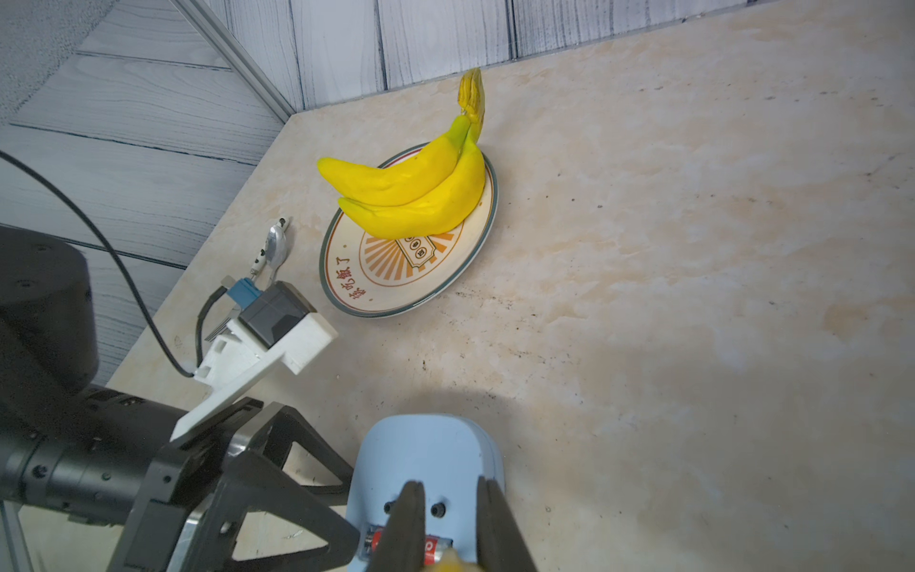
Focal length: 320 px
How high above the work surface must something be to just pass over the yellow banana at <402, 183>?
3.2 inches
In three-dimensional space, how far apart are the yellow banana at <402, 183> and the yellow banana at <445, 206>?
1.6 inches
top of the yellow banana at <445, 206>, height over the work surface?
2.0 inches
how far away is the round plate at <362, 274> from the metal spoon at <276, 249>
6.4 inches
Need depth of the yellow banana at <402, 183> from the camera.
10.5 inches
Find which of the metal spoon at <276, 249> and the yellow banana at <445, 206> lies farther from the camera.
the metal spoon
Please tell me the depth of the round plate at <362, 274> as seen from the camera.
12.7 inches
